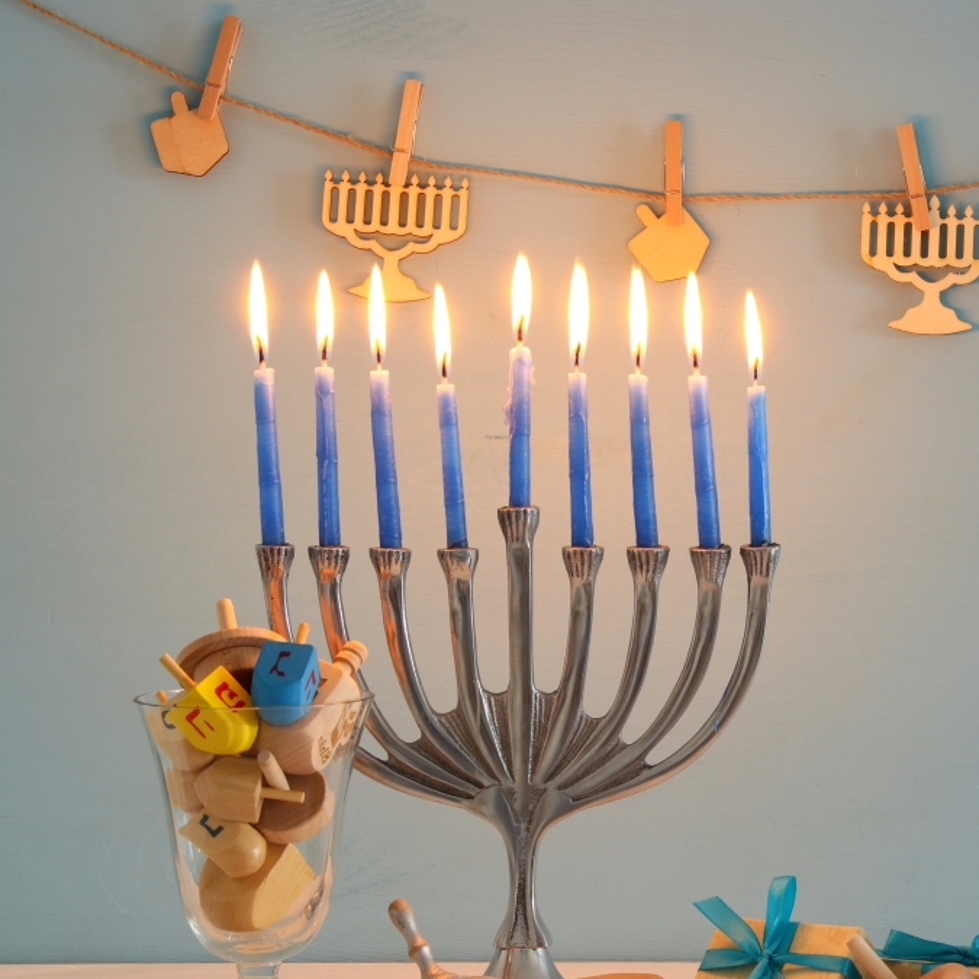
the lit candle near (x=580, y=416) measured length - 10.5 centimeters.
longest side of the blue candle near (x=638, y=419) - 10.4 centimeters.
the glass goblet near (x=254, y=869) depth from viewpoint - 70.9 centimeters.
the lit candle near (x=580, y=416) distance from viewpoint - 78.4 centimeters.
